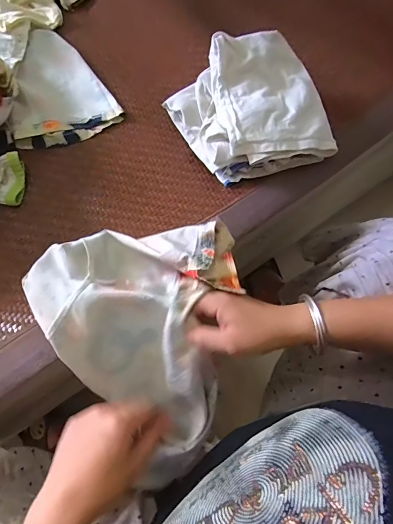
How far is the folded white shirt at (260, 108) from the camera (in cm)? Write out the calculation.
Endpoints: (214, 33), (296, 167)
Real size: about 21.7 cm
Size in pixels = sqrt((296 - 214)^2 + (167 - 33)^2) = 157 px
Focal length: about 360 px
Depth = focal length * real size / size in pixels = 360 * 21.7 / 157 = 49.8 cm
